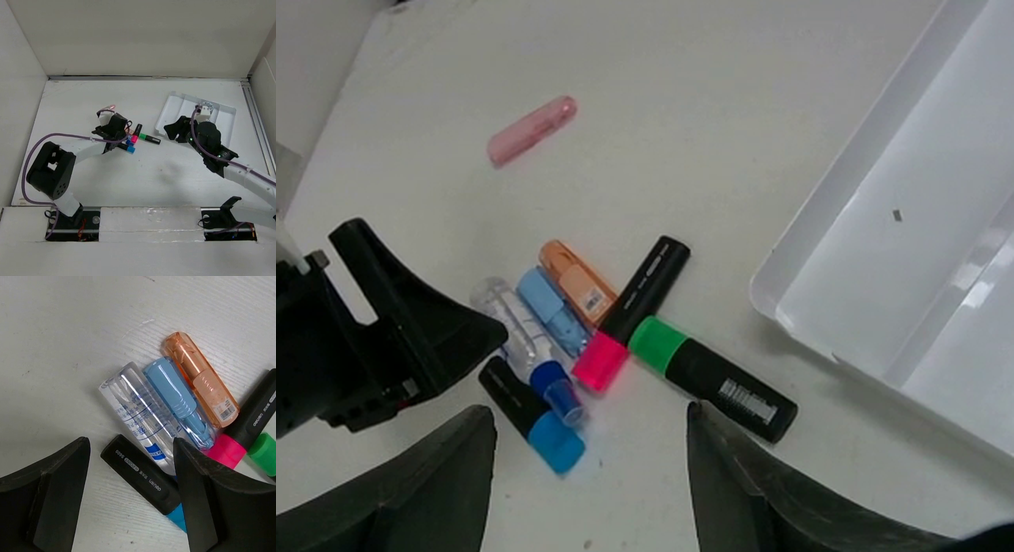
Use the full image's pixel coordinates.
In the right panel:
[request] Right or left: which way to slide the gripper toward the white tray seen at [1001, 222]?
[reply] right
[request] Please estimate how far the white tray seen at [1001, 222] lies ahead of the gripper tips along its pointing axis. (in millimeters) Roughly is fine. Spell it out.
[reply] one hundred forty-five millimetres
